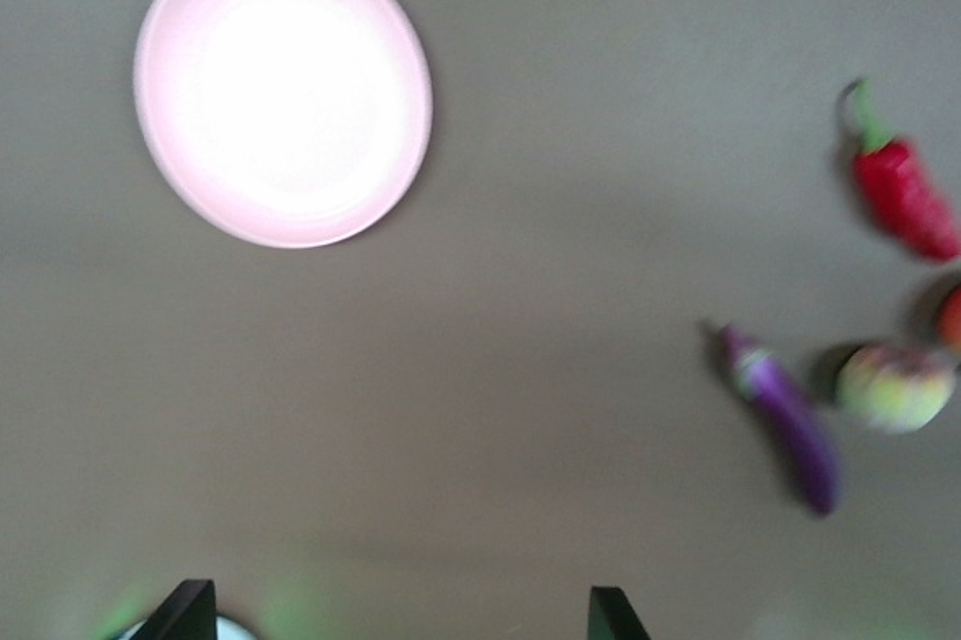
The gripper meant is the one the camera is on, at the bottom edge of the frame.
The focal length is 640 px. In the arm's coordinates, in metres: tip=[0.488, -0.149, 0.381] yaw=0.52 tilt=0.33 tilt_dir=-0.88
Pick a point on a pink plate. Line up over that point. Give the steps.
Pink plate: pixel (283, 106)
Where the gripper would land: (401, 266)
Gap right in the picture ≈ -0.080 m
Gap up in the picture ≈ 0.123 m
Picture right, in the arm's axes = (cos(yaw), sin(yaw)) = (cos(0.52), sin(0.52)) = (0.868, 0.497)
Picture up, in the arm's axes = (-sin(yaw), cos(yaw)) = (-0.497, 0.868)
Move = gap right × picture right + gap up × picture up = -0.080 × (0.868, 0.497) + 0.123 × (-0.497, 0.868) = (-0.131, 0.067) m
Goal = tip + move = (0.488, -0.149) + (-0.131, 0.067) = (0.357, -0.082) m
Length of the move = √((-0.131)² + 0.067²) = 0.147 m
Lined up before moving (within 0.02 m)? 0.147 ≥ 0.02, so no
